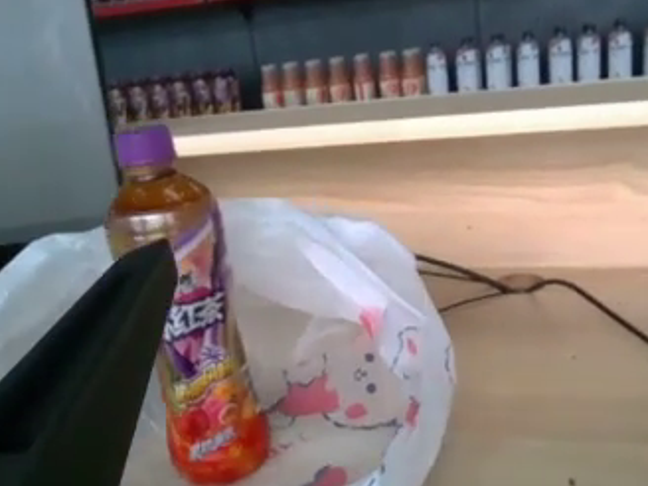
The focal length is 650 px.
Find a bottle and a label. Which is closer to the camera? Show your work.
Bottle: at (164, 204), depth ≈ 34.7 cm
Label: at (591, 44), depth ≈ 174.9 cm
Depths: 34.7 < 174.9
Closer: bottle
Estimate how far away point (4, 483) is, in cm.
7.1
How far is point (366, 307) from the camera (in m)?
0.458
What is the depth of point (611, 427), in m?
0.413
